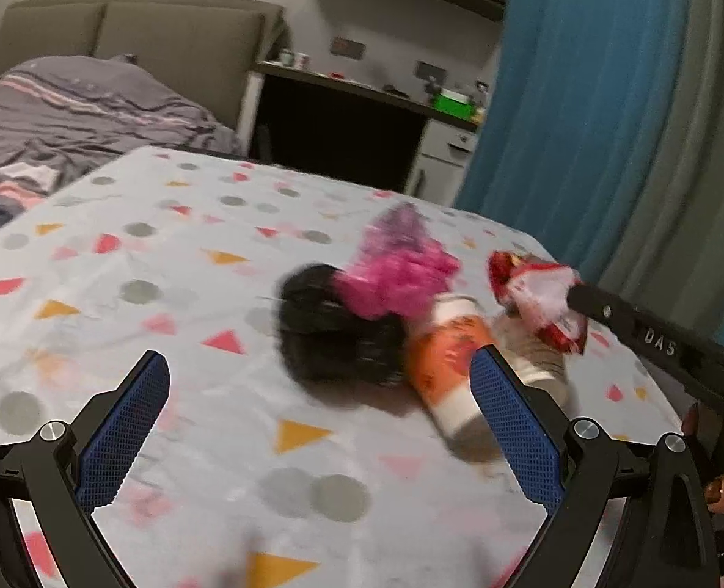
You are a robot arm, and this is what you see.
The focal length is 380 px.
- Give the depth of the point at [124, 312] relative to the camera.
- ~23.0 cm.
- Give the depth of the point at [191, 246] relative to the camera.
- ~32.9 cm.
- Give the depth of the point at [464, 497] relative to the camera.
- ~19.6 cm.
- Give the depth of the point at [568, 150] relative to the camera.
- ~82.6 cm.
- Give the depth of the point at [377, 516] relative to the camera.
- ~17.3 cm.
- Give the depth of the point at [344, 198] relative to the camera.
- ~57.6 cm.
